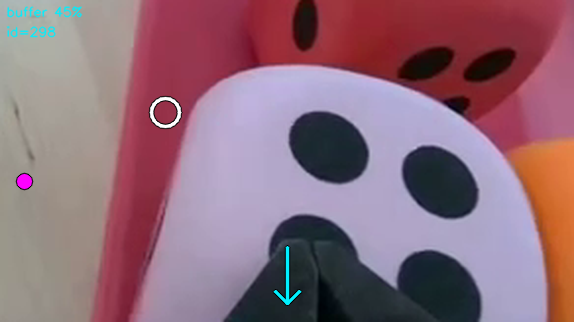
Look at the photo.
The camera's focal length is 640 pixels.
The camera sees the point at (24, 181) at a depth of 18.9cm.
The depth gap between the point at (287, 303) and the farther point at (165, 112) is 13.7cm.
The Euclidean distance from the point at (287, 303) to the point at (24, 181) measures 13.5cm.
